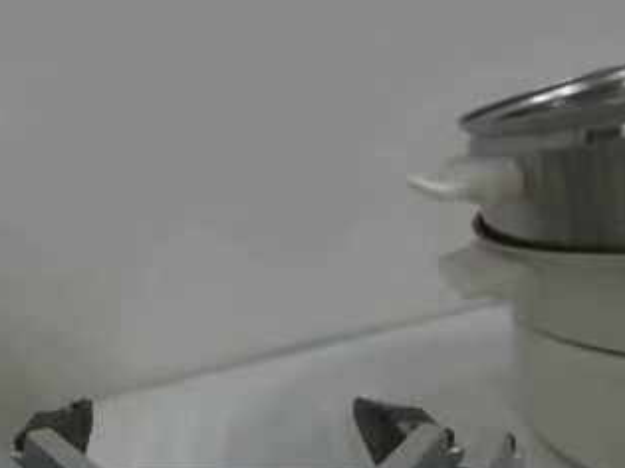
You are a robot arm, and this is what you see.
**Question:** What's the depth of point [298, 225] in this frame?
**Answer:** 0.723m

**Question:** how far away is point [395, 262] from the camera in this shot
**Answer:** 0.736m

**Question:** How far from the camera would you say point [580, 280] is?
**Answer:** 0.374m

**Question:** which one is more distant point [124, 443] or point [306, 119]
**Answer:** Point [306, 119]

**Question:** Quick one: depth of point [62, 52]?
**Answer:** 0.675m

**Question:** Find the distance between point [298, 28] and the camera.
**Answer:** 0.689m

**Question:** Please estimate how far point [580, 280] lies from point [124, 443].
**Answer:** 0.423m

